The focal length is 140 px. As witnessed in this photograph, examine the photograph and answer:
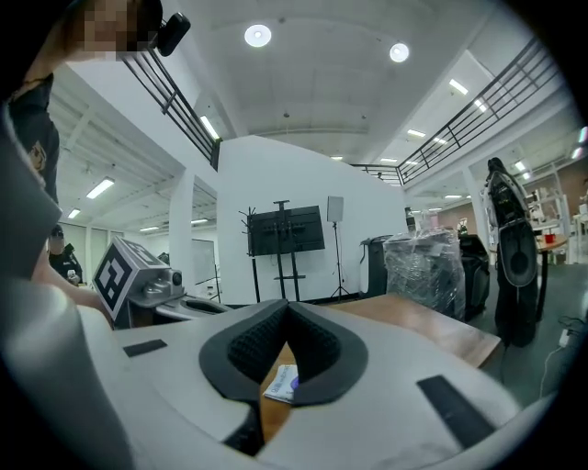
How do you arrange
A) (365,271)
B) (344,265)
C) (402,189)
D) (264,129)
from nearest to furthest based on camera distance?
(365,271)
(344,265)
(402,189)
(264,129)

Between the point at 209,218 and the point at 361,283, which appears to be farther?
the point at 209,218

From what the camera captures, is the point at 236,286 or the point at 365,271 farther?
the point at 236,286

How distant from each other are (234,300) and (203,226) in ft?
10.979

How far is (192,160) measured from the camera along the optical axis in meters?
1.795

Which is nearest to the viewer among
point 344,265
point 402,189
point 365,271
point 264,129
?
point 365,271

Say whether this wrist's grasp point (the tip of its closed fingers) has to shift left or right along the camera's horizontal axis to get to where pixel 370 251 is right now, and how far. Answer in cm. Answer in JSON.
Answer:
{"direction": "right", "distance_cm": 113.9}

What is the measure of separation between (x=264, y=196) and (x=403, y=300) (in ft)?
7.950

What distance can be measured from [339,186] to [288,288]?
2064mm

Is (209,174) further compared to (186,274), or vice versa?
(209,174)

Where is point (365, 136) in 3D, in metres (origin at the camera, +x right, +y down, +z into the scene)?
(3.383, -4.363, 5.048)

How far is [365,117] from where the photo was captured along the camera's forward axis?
4.077 meters

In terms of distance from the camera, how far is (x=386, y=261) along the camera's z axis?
1156 millimetres

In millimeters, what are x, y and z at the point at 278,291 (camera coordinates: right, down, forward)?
(-186, 991, 2262)

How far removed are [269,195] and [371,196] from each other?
196.4 centimetres

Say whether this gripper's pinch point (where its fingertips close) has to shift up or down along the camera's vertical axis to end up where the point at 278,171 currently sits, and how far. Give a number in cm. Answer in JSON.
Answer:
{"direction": "up", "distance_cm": 124.4}

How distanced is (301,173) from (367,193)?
134.1 centimetres

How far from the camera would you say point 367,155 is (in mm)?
5917

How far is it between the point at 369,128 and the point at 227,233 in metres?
6.676

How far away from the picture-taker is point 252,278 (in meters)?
2.360

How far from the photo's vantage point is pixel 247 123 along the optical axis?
435.6 centimetres

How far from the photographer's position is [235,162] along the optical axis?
260.7 centimetres

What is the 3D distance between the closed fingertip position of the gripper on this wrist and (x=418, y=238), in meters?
1.243

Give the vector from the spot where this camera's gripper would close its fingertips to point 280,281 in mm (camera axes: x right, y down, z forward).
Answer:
(-126, 647, 1854)

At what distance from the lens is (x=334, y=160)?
2536mm

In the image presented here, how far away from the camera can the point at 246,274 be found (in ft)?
7.793

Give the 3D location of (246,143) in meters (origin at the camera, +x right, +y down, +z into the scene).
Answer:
(-0.929, -1.942, 2.634)
